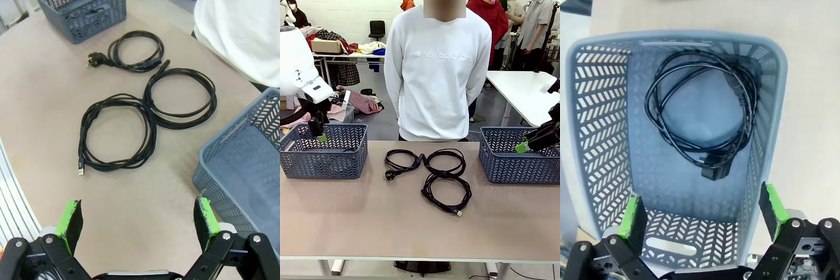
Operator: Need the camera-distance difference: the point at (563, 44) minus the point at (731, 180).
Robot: About 36.4 inches further away.
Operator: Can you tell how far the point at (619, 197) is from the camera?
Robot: I'd say 13.4 inches.
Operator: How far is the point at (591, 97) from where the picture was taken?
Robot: About 9.4 inches from the camera.
